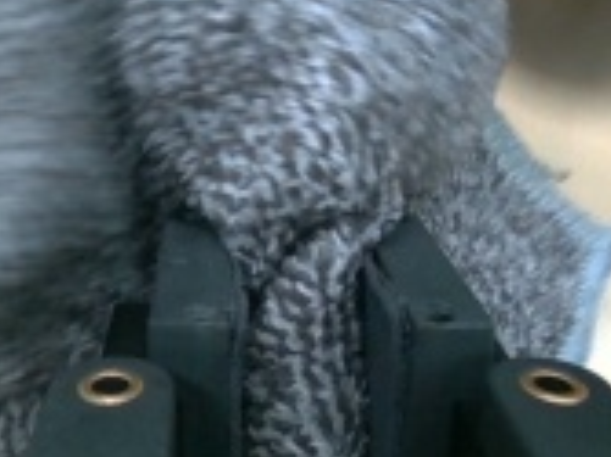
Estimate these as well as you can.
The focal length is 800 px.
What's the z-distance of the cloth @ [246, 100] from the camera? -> 3.3 inches
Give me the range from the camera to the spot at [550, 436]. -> 2.6 inches
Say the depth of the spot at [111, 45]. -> 3.3 inches
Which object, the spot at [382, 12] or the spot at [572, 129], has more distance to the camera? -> The spot at [572, 129]
